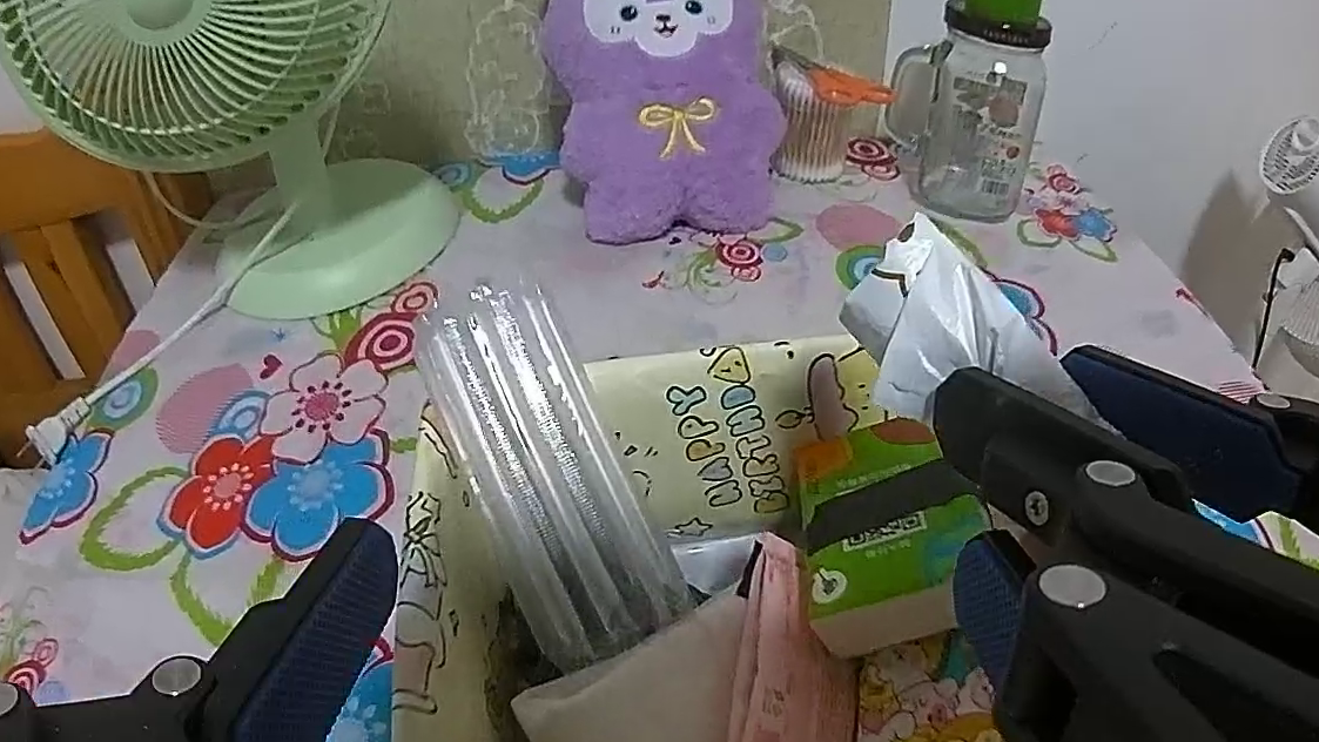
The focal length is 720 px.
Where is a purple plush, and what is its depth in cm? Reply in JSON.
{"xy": [652, 26], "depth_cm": 39.8}
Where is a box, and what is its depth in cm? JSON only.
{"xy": [711, 424], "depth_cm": 22.0}
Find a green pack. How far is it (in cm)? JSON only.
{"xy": [887, 513], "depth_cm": 19.0}
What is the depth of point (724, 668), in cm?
17.6
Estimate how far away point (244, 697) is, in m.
0.066
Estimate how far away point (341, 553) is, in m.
0.097
